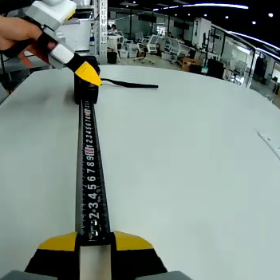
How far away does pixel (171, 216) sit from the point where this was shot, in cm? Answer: 14.8 centimetres or so.
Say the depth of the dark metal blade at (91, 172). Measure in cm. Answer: Roughly 15.9 centimetres from the viewpoint.
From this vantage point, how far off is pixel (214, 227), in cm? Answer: About 14.3 centimetres.
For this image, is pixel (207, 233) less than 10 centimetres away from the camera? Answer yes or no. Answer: No.
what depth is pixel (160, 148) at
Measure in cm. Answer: Depth: 22.7 centimetres.
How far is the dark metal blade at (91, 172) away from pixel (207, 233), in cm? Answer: Close to 13.1 centimetres.
